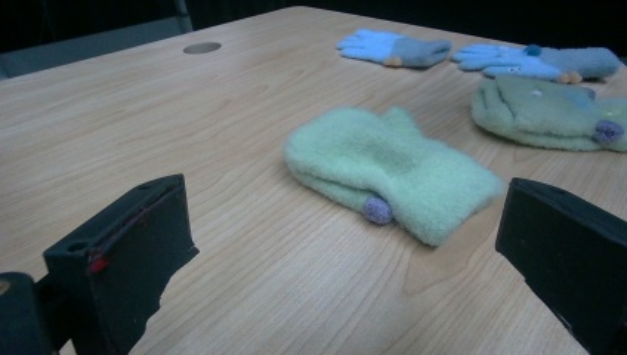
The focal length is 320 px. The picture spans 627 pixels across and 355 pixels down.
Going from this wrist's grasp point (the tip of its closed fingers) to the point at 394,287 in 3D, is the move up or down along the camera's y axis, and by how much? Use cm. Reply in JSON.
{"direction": "down", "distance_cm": 4.1}

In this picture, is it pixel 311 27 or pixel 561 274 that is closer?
pixel 561 274

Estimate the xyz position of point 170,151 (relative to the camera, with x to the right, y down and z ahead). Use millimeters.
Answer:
(-104, -19, 233)

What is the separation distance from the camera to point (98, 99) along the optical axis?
0.311m

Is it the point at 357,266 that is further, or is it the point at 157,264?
the point at 357,266

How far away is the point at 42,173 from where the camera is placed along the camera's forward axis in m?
0.218

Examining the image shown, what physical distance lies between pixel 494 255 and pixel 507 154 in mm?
90

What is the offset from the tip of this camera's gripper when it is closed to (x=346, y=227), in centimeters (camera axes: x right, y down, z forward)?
(0.8, 1.9, 5.6)

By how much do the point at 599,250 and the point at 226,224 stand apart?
0.153m

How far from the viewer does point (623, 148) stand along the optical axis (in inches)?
8.27

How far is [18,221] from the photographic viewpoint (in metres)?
0.183

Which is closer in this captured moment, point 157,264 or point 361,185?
point 157,264

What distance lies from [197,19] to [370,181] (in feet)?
5.671

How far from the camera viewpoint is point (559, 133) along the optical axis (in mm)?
207

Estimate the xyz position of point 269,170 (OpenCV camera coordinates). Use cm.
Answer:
(-2.9, -0.5, 21.0)

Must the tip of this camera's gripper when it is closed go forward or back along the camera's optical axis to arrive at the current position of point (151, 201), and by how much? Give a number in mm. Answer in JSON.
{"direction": "back", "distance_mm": 41}

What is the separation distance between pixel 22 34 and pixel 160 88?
1.436 metres

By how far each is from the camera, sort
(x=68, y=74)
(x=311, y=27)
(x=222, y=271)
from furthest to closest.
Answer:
(x=311, y=27), (x=68, y=74), (x=222, y=271)

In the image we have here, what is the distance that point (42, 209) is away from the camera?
0.623 ft

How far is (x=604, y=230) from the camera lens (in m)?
0.062

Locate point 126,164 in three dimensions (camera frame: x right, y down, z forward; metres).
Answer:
(-0.130, -0.009, 0.222)

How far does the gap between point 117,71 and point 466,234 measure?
0.402 m

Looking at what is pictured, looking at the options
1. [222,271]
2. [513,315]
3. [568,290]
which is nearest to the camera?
[568,290]

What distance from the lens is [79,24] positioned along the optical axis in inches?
53.18

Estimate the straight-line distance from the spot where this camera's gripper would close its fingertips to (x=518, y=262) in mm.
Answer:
55

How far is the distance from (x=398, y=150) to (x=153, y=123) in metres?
0.205

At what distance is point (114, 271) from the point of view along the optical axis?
6.2cm
